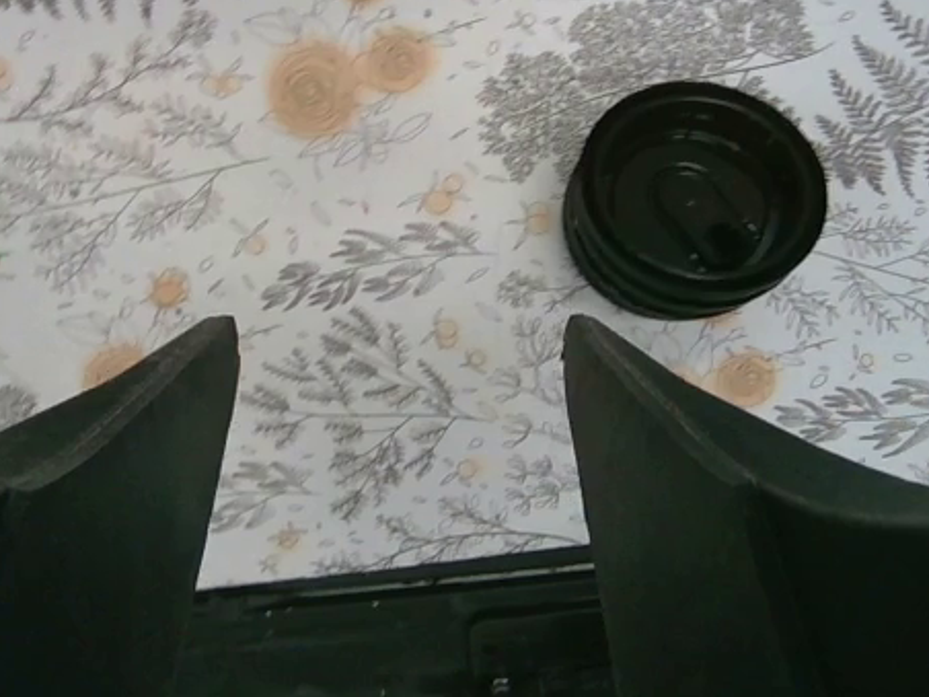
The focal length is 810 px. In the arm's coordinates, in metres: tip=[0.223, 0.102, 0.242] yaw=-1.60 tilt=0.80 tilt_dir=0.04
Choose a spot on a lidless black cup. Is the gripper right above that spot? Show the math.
Lidless black cup: pixel (695, 198)
Going straight down, the gripper lands at: (439, 238)
Offset right in the picture ≈ 0.101 m
Offset up in the picture ≈ 0.021 m
Picture right, in the arm's axes = (cos(yaw), sin(yaw)) = (cos(-1.60), sin(-1.60)) = (-0.029, -1.000)
Picture up, in the arm's axes = (-sin(yaw), cos(yaw)) = (1.000, -0.029)
Move = offset right × picture right + offset up × picture up = 0.101 × (-0.029, -1.000) + 0.021 × (1.000, -0.029) = (0.018, -0.102) m
Target = tip + move = (0.223, 0.102) + (0.018, -0.102) = (0.241, 0.000) m
Distance to move = √(0.018² + (-0.102)²) = 0.104 m
Lined up (within 0.02 m)? 0.104 ≥ 0.02, so no
